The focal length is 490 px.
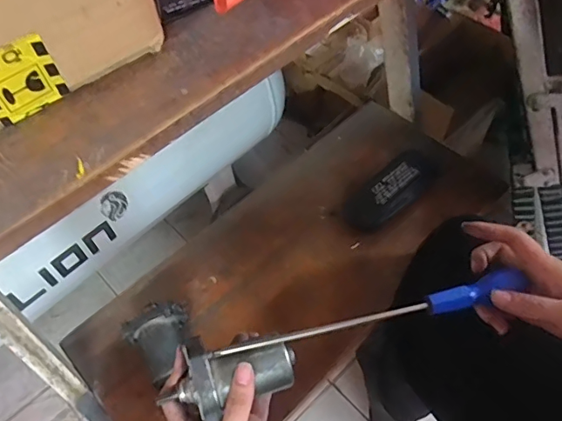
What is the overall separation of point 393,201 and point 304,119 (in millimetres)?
651

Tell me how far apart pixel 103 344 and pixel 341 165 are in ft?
1.383

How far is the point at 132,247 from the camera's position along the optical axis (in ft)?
3.772

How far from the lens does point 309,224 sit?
716 mm

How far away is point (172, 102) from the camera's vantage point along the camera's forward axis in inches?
12.95

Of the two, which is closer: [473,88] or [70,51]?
[70,51]

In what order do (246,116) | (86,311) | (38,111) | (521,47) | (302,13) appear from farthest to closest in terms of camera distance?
1. (86,311)
2. (246,116)
3. (521,47)
4. (302,13)
5. (38,111)

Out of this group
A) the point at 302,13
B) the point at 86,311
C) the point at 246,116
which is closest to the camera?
the point at 302,13

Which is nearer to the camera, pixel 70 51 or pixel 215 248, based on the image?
pixel 70 51

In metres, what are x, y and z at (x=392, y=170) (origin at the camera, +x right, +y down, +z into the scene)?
(0.165, -0.060, 0.728)

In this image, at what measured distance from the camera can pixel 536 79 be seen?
0.504 metres

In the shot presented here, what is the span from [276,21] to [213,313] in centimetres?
39.1

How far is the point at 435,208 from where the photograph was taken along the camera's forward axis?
0.697m

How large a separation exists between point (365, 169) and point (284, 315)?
0.259m

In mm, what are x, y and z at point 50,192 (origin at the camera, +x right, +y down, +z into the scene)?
(-136, -11, 290)

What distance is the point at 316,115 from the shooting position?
1.279 m

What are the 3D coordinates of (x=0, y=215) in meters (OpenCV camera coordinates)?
(-0.161, 0.003, 0.282)

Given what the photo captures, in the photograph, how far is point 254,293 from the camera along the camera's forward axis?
2.128 feet

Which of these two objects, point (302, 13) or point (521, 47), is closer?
point (302, 13)

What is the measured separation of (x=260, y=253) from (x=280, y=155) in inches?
25.59

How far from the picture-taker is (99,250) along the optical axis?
0.832 metres

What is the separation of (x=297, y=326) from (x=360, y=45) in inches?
34.63

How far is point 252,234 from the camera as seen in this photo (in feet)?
2.327
